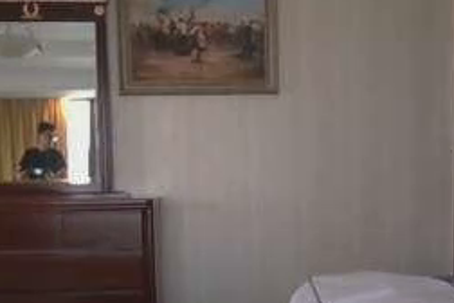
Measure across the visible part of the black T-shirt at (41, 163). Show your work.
Actual span ~ 22.0 cm
Endpoints: (20, 163), (65, 163)
Apparent span = 65 - 20 = 45 px
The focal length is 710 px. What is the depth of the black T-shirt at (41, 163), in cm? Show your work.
Distance from the camera = focal length * actual span / apparent span = 710 * 22.0 / 45 = 347.1 cm
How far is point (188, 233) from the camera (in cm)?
366.1
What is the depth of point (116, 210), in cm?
315.3
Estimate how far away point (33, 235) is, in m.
3.12
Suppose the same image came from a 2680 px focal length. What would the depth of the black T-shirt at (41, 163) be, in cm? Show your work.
Distance from the camera = focal length * actual span / apparent span = 2680 * 22.0 / 45 = 1310.2 cm
